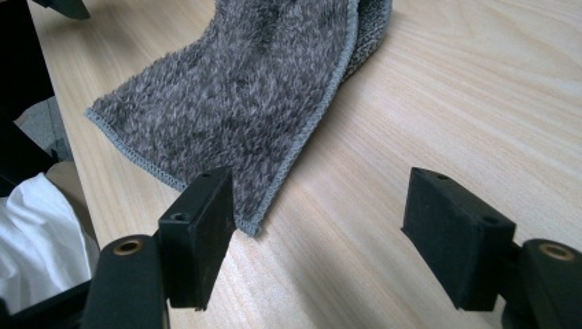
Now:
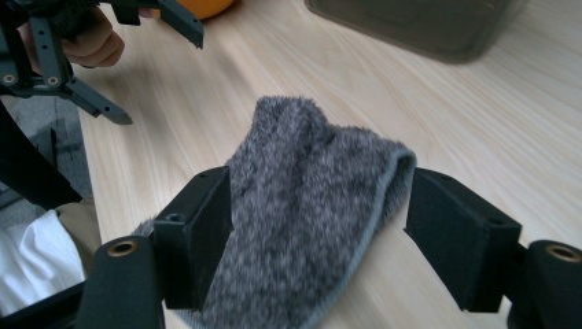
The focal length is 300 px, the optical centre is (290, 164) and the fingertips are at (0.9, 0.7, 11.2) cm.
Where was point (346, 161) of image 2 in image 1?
[314, 4]
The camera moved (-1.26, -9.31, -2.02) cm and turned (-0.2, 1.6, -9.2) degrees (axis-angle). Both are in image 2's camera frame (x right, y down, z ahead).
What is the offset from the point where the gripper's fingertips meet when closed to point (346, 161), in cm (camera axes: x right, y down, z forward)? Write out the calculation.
Same point in image 1: (314, 4)
Lens distortion: small
Corrected for the turn = (314, 4) rotated by (0.2, -1.6, 9.2) degrees = (331, 8)
Shift in y = 8 - 161 = -153 px
Pixels from centre = 8 - 164 = -156 px
Depth = (focal length * move down - pixels from centre * move ahead) / shift = (300 * (-9.31) - (-156) * (-2.02)) / (-153) = (-2793 - 315.12) / (-153) = -3108.12 / (-153) = 20.3 cm
Right of the camera = (x - centre x) * depth / focal length = (346 - 290) * 20.3 / 300 = 3.8 cm
Down from the camera = (y - centre y) * depth / focal length = (161 - 164) * 20.3 / 300 = -0.2 cm
From the fingertips = (right, down, depth) - fingertips = (3.8, -0.2, 20.3) - (0.9, 0.7, 11.2) = (2.9, -0.9, 9.1) cm
Is that point where the fingertips would close? no
